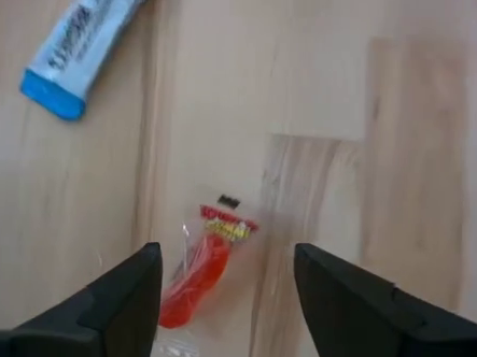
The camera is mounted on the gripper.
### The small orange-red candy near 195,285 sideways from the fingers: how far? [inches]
0.4 inches to the left

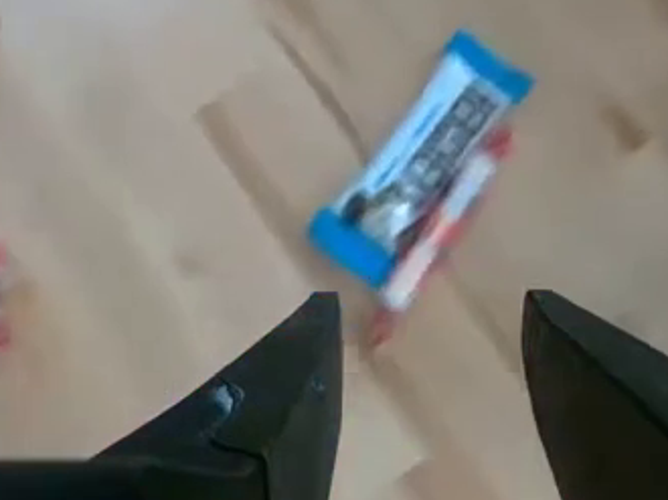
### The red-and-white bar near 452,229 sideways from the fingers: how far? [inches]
0.5 inches to the right

